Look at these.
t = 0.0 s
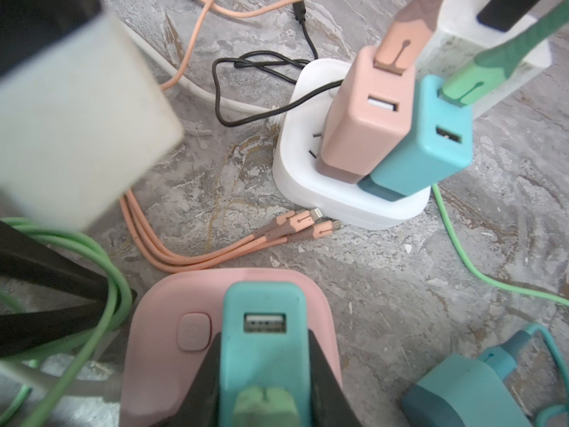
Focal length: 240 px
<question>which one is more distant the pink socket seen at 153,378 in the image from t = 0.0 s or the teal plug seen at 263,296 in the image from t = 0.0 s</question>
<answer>the pink socket</answer>
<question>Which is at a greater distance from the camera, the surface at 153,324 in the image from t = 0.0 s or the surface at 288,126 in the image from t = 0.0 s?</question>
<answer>the surface at 288,126 in the image from t = 0.0 s</answer>
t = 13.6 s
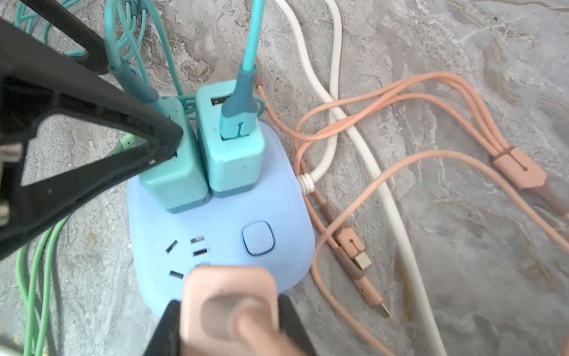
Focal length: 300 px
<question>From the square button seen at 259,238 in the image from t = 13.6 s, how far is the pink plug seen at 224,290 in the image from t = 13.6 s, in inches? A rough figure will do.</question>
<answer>3 inches</answer>
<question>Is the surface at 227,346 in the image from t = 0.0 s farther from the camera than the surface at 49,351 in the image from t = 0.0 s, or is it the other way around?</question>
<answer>the surface at 49,351 in the image from t = 0.0 s</answer>
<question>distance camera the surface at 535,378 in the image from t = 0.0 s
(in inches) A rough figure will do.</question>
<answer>7 inches</answer>
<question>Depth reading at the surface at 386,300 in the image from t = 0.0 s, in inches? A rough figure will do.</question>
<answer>6 inches</answer>
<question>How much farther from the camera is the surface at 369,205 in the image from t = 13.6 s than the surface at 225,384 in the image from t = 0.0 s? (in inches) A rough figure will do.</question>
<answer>6 inches</answer>
